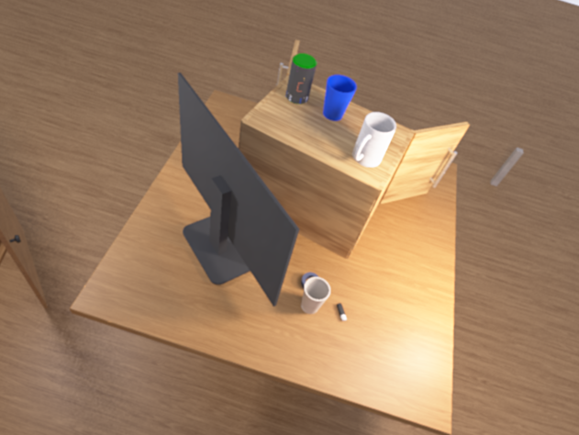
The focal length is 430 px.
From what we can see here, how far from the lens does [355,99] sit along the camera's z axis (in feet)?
9.284

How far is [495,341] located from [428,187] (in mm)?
876

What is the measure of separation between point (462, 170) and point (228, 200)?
1.942m

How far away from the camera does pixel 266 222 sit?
92.2cm

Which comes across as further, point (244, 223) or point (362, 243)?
point (362, 243)

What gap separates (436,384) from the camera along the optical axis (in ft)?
3.638

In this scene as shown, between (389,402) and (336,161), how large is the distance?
609mm

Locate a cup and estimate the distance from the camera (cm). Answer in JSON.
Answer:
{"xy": [338, 99], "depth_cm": 112.2}

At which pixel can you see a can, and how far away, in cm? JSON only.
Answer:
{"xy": [300, 78], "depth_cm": 113.8}

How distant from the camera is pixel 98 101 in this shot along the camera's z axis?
2425mm

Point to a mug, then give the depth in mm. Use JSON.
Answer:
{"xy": [373, 139], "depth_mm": 1027}

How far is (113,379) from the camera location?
5.105ft

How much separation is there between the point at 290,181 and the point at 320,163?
5.09 inches

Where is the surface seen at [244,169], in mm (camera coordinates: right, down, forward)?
(-96, -103, 920)

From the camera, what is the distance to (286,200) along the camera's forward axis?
4.102 feet

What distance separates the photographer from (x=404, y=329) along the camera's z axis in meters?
1.190

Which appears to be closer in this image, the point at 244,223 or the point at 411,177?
the point at 244,223

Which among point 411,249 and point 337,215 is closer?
point 337,215

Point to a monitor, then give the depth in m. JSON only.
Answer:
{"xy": [231, 205], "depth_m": 1.064}

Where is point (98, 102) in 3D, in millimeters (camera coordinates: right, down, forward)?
(-1070, -646, 2420)

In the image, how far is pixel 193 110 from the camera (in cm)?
105.5
